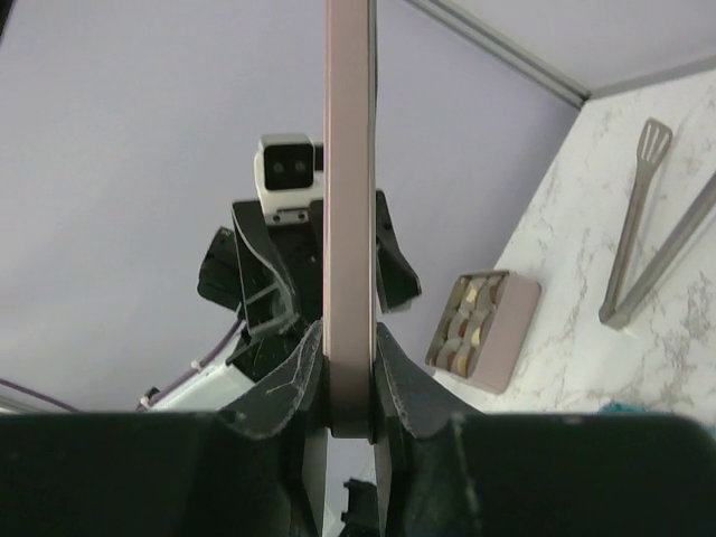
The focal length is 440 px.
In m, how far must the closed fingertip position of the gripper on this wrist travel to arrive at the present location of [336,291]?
0.043

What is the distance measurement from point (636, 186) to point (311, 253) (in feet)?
1.429

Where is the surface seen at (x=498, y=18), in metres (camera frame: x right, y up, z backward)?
(0.237, 0.418, -0.722)

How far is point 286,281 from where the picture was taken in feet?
0.846

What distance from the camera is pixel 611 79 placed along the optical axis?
0.728 meters

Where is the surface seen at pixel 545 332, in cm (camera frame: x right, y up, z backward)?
(26.4, -8.8, -60.6)

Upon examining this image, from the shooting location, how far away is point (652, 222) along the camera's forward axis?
0.514 metres

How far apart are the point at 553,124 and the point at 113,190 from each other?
2.731 feet

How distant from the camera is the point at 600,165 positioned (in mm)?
658

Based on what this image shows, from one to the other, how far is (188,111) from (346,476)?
2.638 feet

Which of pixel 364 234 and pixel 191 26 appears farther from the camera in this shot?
pixel 191 26

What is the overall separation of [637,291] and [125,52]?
83.9 centimetres

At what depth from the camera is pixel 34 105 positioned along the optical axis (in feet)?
2.406

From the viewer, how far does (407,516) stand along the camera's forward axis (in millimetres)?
62

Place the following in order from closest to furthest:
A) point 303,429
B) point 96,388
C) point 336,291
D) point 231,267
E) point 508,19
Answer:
point 303,429 < point 336,291 < point 231,267 < point 508,19 < point 96,388

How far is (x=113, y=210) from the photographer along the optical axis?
30.86 inches

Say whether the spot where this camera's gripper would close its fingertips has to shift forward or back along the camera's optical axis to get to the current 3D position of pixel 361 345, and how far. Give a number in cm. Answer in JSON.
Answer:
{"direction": "back", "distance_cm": 4.0}

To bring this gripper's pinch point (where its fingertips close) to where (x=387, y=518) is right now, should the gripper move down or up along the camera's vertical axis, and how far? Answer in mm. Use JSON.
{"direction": "down", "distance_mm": 20}

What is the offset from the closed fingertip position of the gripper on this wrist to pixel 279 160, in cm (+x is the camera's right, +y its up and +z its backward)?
(-6.0, 10.8, -20.1)

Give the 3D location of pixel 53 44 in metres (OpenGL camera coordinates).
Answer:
(-0.502, 0.373, -0.717)

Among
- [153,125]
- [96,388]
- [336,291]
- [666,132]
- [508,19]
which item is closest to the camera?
[336,291]

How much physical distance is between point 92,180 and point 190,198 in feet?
0.560

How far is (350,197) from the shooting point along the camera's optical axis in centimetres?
11.0

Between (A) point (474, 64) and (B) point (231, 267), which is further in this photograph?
(A) point (474, 64)

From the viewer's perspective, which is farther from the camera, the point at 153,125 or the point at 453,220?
the point at 453,220

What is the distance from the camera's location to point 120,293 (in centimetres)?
81.8

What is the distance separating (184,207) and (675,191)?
0.747 metres
